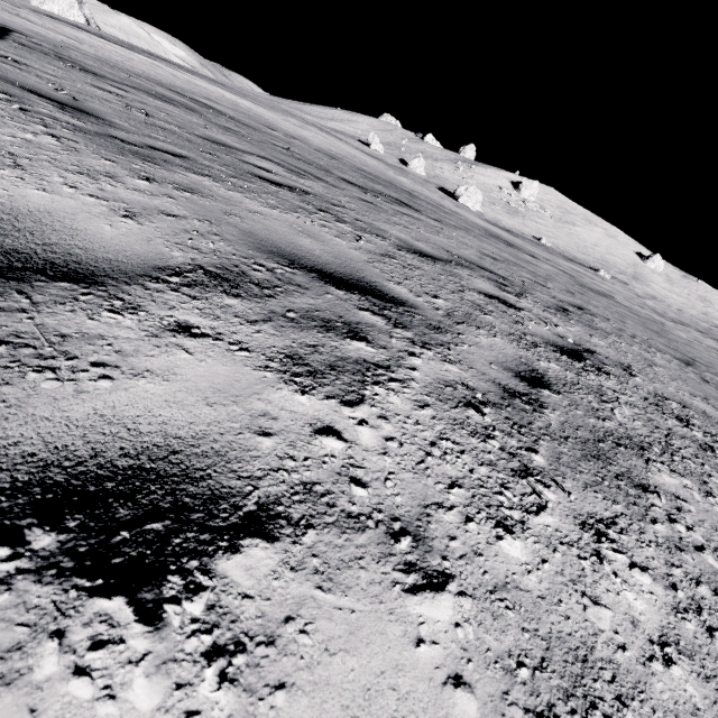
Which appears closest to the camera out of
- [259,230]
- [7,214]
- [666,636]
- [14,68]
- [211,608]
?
[211,608]

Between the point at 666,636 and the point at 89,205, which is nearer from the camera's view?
the point at 666,636

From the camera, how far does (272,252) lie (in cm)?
237

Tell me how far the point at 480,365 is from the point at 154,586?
6.32 feet

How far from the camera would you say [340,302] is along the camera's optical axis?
2135mm

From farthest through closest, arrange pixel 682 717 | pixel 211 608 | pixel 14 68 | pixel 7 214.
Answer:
1. pixel 14 68
2. pixel 7 214
3. pixel 682 717
4. pixel 211 608

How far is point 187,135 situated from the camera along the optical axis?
18.1ft

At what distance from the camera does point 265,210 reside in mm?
3244

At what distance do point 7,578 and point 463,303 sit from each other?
129 inches

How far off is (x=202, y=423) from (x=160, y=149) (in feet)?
12.8

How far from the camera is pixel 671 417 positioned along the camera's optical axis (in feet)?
9.66

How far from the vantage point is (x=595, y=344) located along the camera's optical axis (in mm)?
4238

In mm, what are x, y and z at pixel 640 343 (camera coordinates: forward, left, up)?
(6082, -4761, 257)

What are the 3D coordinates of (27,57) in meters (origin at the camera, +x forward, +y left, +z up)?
(5.86, 5.41, 4.92)

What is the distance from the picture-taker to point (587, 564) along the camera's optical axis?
1173 mm

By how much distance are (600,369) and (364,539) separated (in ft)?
10.8

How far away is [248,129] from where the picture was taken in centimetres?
985

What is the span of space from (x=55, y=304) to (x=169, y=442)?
2.42ft

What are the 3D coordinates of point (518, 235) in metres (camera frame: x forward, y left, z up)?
(36.34, -16.18, 12.55)

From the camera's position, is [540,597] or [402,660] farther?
[540,597]

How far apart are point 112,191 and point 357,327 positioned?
5.74ft

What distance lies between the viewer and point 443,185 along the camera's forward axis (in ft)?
155

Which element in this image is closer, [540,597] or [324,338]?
[540,597]
